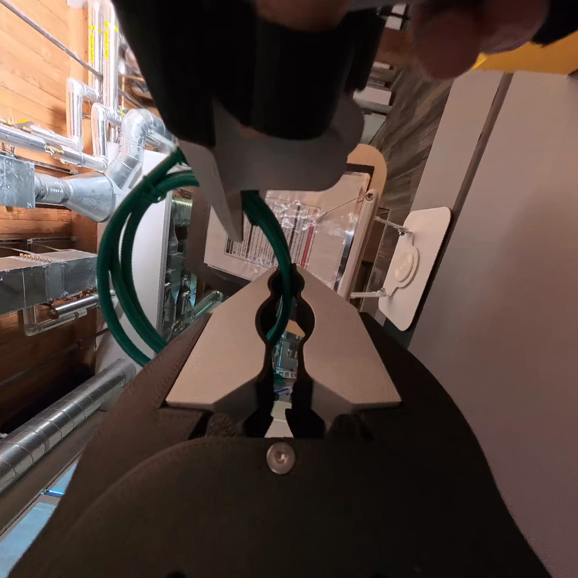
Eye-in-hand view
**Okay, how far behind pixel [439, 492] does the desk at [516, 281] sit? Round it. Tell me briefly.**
The extra depth of the desk at [516, 281] over pixel [439, 492] is 8 inches.

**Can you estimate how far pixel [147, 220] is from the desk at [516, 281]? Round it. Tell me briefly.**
The straight-line distance between the desk at [516, 281] and pixel [147, 220] is 123 inches.

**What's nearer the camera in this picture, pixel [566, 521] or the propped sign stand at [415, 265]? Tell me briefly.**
For pixel [566, 521] versus the propped sign stand at [415, 265], closer to the camera is pixel [566, 521].

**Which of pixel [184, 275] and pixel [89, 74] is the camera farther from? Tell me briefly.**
Between pixel [184, 275] and pixel [89, 74], the object deeper in the scene is pixel [184, 275].

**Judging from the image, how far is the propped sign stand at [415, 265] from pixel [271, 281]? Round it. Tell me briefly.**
The propped sign stand at [415, 265] and pixel [271, 281] are 16 inches apart.

